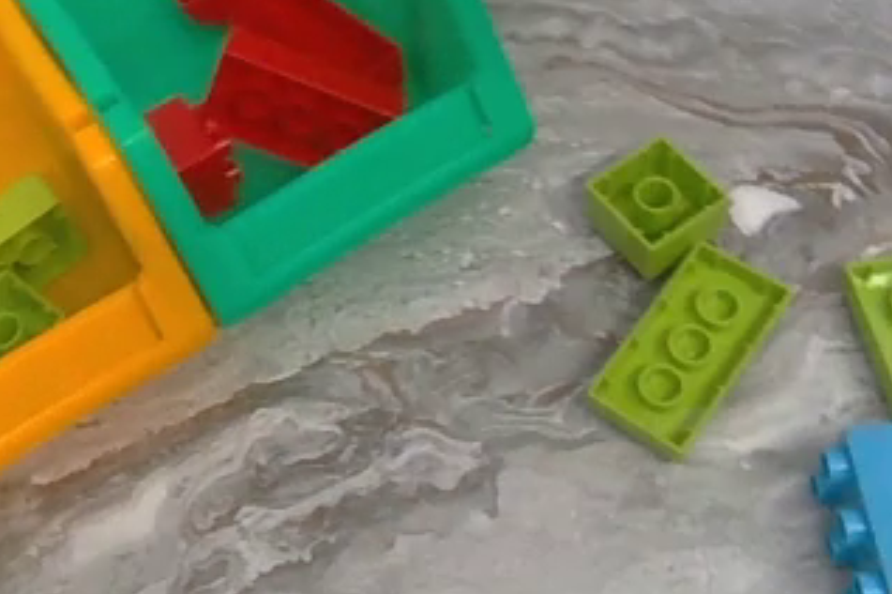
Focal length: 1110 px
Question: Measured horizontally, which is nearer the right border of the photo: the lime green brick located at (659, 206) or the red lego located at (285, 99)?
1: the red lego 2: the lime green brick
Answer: 2: the lime green brick

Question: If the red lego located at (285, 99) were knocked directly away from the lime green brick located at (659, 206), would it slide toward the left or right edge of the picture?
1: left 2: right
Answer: 1: left

